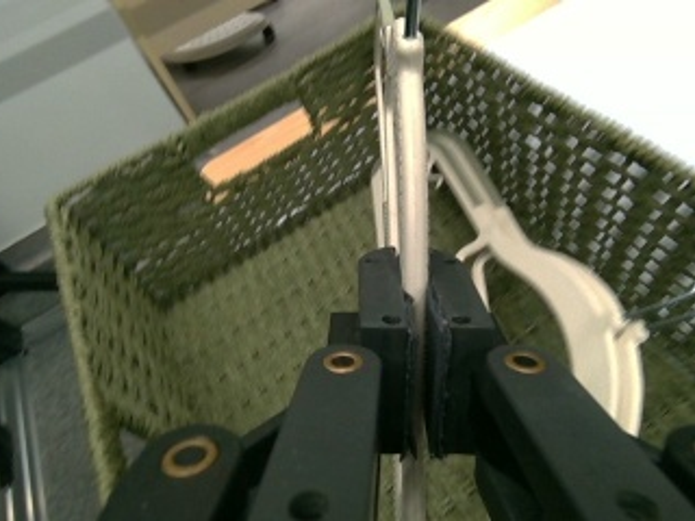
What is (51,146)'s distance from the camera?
1239mm

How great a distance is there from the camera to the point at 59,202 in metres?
0.277

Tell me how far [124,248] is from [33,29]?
1.084 metres

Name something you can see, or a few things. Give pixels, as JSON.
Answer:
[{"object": "white hanger", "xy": [407, 163]}]

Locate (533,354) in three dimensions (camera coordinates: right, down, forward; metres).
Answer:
(0.029, 0.015, 0.073)

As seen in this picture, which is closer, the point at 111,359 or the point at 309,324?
the point at 111,359

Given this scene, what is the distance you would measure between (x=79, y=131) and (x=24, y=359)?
1.991ft

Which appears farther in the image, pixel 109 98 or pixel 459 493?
pixel 109 98

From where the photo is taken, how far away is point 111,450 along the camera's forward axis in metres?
0.182

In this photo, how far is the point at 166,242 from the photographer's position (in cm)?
33.0

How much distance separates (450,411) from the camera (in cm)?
8.1

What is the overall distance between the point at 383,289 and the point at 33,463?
123.6 cm

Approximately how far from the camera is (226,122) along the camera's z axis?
0.974 ft

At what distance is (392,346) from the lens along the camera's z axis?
0.261ft

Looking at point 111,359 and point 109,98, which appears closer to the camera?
point 111,359

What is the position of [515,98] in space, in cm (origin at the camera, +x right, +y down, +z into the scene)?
(9.1, -8.7, 25.1)

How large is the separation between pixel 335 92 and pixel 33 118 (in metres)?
1.181

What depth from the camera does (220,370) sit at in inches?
12.53
